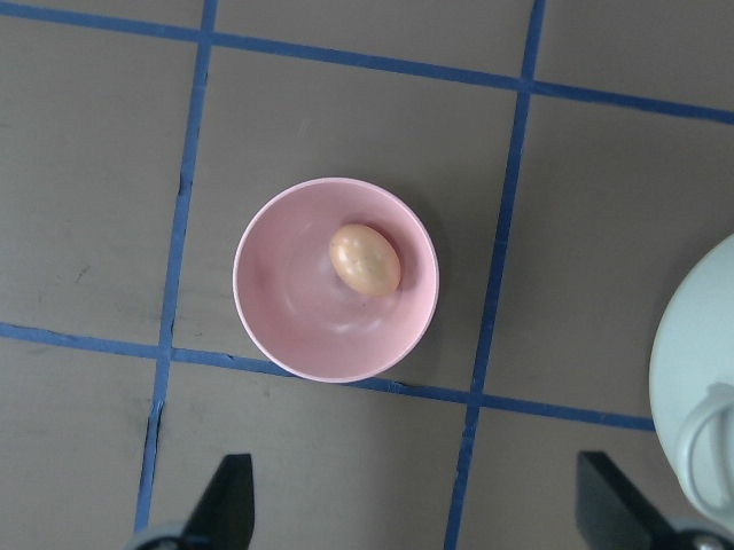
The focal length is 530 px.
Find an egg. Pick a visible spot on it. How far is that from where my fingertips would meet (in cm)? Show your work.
Where the fingertips would meet: pixel (411, 467), depth ≈ 16.0 cm
Egg: pixel (365, 262), depth ≈ 37.7 cm
Ahead = object depth - fingertip depth = 37.7 - 16.0 = 21.7 cm
Right of the fingertips ≈ -1.7 cm
Down from the fingertips ≈ -6.6 cm
Straight-line distance = √(ahead² + right² + down²) = √(21.7² + (-1.7)² + (-6.6)²) = 22.7 cm
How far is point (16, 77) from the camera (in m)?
0.40
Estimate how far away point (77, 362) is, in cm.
41.0
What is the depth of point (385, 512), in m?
0.41
